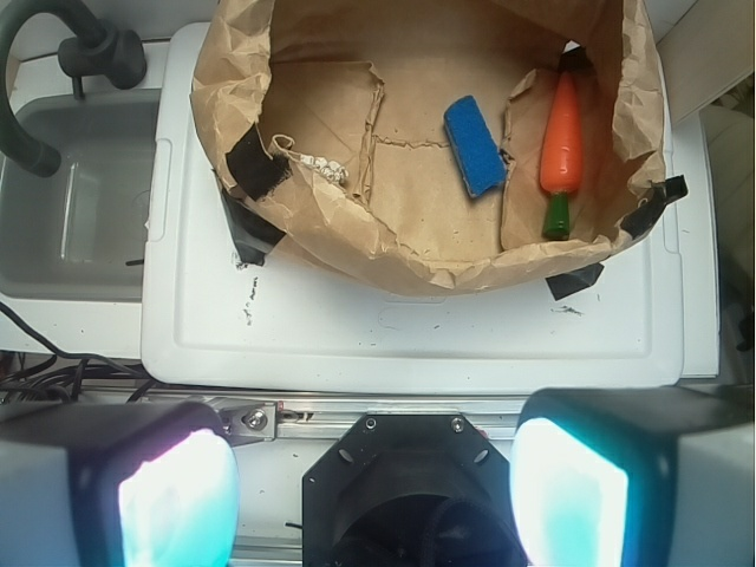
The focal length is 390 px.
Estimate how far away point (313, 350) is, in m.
0.29
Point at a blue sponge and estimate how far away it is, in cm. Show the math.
Pixel: (475, 145)
Edges: (457, 100), (490, 189)
Size in the image = √((490 - 457)² + (189 - 100)²) = 95 px
Real size ≈ 7.2 cm
Distance from the camera = focal length · real size / size in the image = 390 · 7.2 / 95 = 29.6 cm
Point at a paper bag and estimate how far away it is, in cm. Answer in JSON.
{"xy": [356, 238], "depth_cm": 17.3}
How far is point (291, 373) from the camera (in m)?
0.28
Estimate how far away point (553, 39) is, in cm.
27.8
